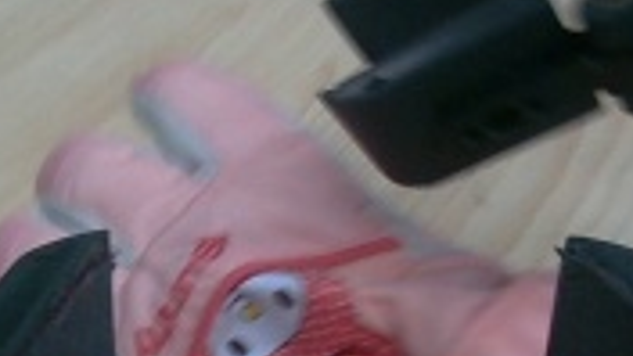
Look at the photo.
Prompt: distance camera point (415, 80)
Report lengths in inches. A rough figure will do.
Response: It's 5 inches away.

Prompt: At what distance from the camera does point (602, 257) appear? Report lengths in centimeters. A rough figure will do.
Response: 10 centimeters, roughly.

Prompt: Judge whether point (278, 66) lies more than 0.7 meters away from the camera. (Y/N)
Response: N

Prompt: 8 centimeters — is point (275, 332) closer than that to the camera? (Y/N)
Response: N

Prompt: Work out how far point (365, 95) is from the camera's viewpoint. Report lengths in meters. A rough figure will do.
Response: Its depth is about 0.13 meters.

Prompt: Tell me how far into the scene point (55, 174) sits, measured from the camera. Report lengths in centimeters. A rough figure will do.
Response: It's 21 centimeters away.

